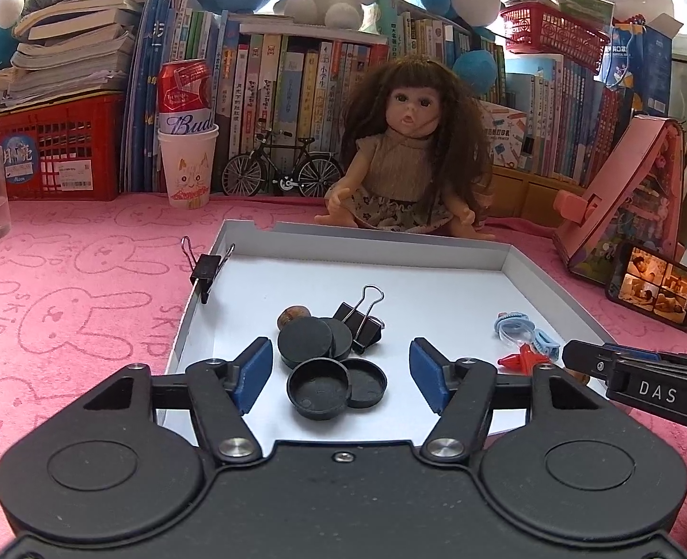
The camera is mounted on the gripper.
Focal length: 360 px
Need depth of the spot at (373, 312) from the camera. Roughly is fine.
11 inches
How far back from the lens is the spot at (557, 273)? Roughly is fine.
16 inches
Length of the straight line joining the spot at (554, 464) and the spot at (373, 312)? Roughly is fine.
9 inches
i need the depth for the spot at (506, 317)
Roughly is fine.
10 inches
